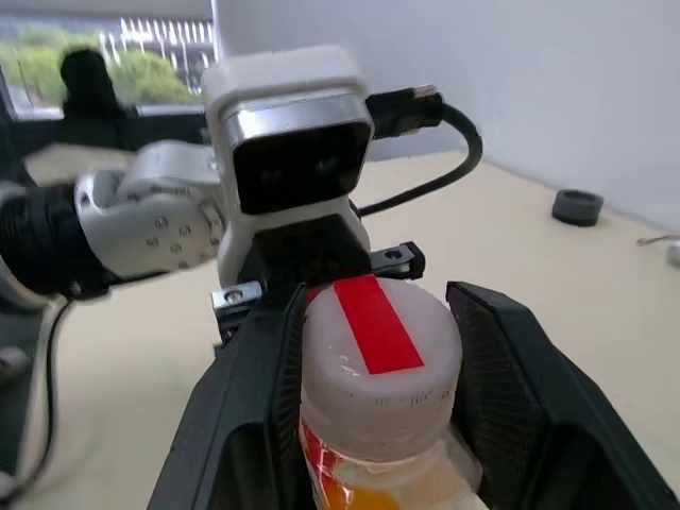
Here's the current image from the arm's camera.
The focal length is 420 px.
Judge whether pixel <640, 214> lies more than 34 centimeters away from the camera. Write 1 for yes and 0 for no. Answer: 1
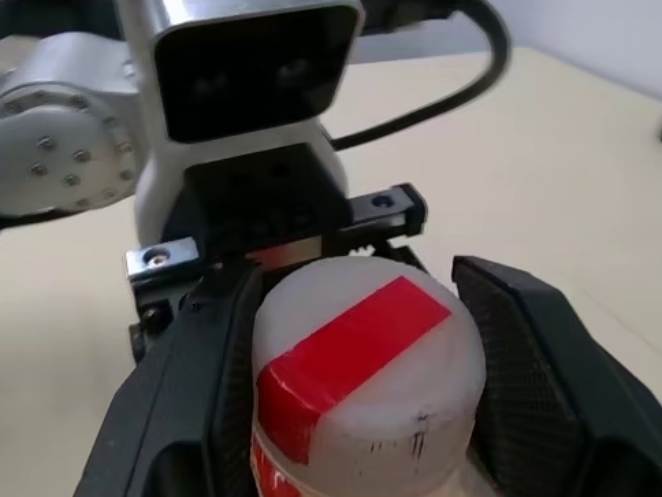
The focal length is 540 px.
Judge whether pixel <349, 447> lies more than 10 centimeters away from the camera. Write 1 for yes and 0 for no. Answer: 0
